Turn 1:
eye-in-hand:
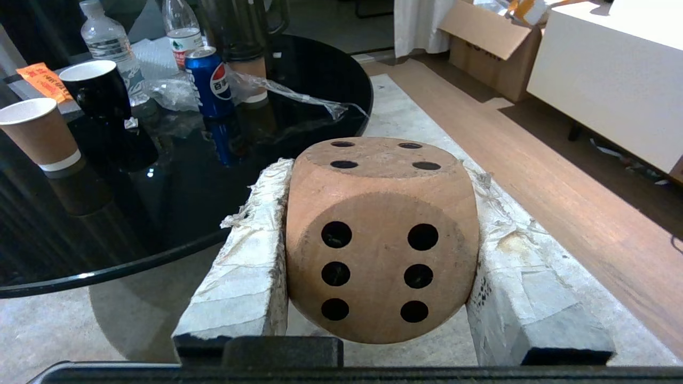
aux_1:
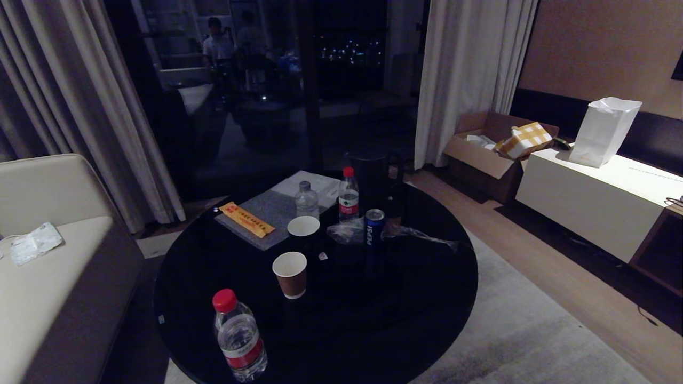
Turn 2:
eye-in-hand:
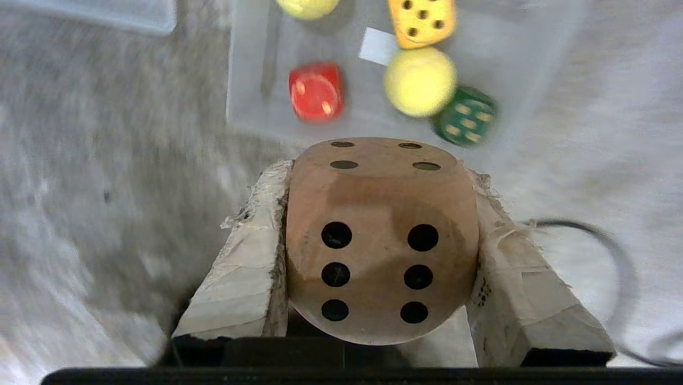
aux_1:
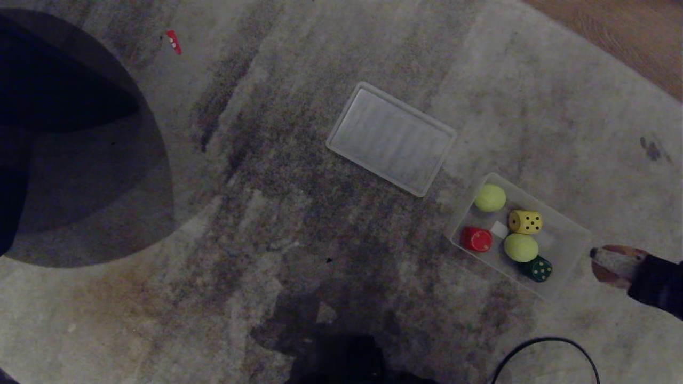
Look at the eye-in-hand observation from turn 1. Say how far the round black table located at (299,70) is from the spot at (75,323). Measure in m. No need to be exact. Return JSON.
{"result_m": 0.81}
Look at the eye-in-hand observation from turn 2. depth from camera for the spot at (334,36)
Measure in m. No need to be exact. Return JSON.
{"result_m": 0.35}
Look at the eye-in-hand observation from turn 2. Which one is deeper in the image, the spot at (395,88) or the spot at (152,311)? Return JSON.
{"result": "spot at (152,311)"}
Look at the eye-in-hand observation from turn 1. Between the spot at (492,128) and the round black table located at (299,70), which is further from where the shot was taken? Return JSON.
{"result": "spot at (492,128)"}
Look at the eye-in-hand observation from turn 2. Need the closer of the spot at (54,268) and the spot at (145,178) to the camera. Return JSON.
{"result": "spot at (145,178)"}
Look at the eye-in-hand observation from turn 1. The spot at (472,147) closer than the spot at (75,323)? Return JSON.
{"result": false}
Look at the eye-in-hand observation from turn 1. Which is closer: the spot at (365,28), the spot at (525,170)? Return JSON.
{"result": "spot at (525,170)"}
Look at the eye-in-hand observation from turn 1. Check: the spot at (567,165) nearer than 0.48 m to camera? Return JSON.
{"result": false}
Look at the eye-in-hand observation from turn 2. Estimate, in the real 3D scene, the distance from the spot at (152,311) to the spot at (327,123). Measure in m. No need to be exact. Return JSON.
{"result_m": 0.48}
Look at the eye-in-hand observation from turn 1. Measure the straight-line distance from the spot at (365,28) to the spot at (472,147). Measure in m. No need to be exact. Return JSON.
{"result_m": 1.22}
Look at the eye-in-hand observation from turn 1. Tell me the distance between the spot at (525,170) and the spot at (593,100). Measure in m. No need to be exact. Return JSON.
{"result_m": 0.31}
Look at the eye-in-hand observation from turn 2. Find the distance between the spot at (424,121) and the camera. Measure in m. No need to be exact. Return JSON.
{"result_m": 0.38}
